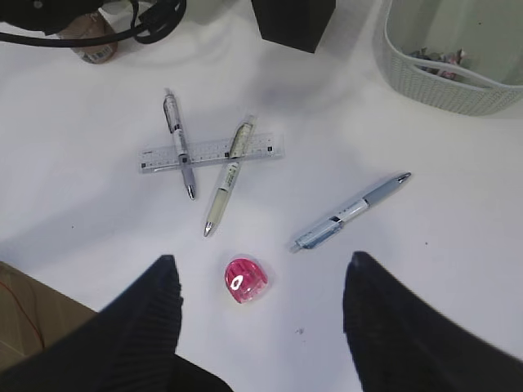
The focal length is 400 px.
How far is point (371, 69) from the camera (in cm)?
46.5
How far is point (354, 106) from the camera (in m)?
0.456
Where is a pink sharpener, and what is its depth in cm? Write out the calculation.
Position in the image: (246, 279)
Edges: (231, 263), (257, 295)
Size in pixels = sqrt((257 - 231)^2 + (295 - 263)^2) = 41 px
Physical size: about 4.1 cm
Distance = focal length * physical size / size in pixels = 400 * 4.1 / 41 = 40.0 cm
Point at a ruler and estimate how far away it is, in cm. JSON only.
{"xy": [265, 146], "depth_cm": 45.5}
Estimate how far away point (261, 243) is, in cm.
43.0
